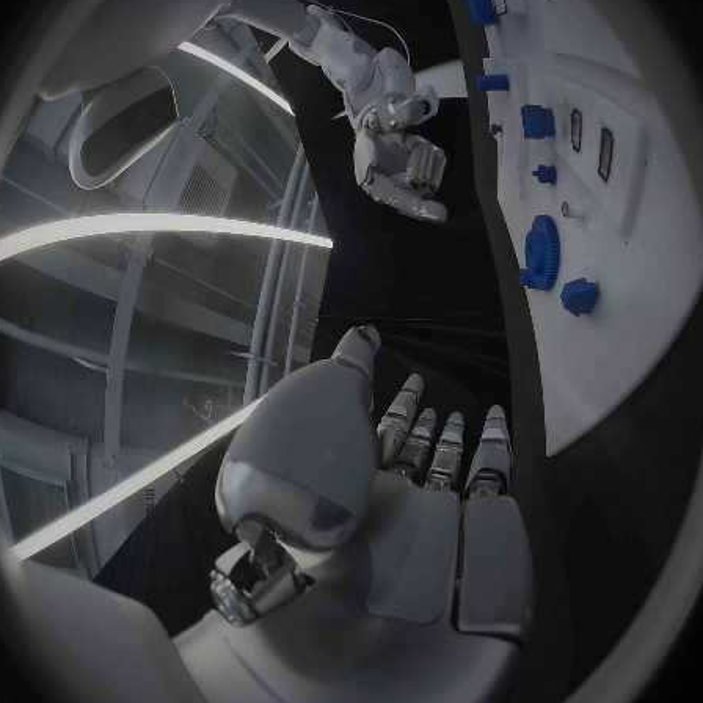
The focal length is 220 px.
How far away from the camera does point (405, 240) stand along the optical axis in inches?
50.38

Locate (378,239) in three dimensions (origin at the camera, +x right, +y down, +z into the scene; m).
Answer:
(0.195, -0.634, 1.408)

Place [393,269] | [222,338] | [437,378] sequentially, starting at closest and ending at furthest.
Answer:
[437,378], [393,269], [222,338]

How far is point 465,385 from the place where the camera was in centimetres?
79.4

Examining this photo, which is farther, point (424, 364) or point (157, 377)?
point (157, 377)

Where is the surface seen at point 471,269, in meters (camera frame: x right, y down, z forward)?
(0.653, -0.357, 1.013)

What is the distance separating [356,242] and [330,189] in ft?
1.23

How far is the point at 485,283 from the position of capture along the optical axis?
958mm

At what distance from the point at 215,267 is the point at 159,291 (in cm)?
66.9

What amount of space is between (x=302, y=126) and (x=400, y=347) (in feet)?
4.23

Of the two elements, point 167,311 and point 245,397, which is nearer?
point 167,311

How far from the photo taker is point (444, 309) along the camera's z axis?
3.412 ft

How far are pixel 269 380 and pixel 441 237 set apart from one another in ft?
6.14

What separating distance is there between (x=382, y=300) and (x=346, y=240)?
58.9 centimetres

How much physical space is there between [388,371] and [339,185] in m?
1.07

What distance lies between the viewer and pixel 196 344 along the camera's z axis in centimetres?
183.4

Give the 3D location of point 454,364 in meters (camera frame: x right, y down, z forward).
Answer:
(0.454, 0.047, 0.872)

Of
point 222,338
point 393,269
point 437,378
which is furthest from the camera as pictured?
point 222,338

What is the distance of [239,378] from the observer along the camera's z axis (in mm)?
2198

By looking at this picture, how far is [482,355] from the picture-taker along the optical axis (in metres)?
0.84

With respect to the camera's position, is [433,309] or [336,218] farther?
[336,218]

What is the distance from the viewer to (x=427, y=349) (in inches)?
38.54

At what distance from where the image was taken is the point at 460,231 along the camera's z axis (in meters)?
1.06
